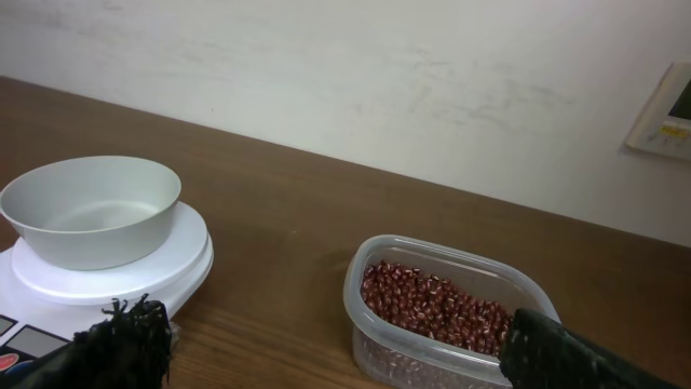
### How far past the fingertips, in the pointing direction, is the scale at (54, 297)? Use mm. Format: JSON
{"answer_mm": 120}

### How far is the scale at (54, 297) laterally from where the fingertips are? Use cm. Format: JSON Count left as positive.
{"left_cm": 20.5}

